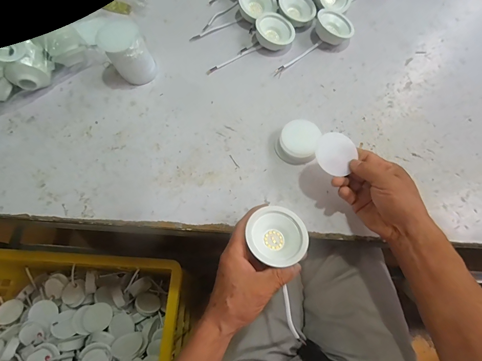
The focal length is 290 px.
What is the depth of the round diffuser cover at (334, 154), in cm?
36.9
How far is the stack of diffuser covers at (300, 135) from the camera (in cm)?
43.6
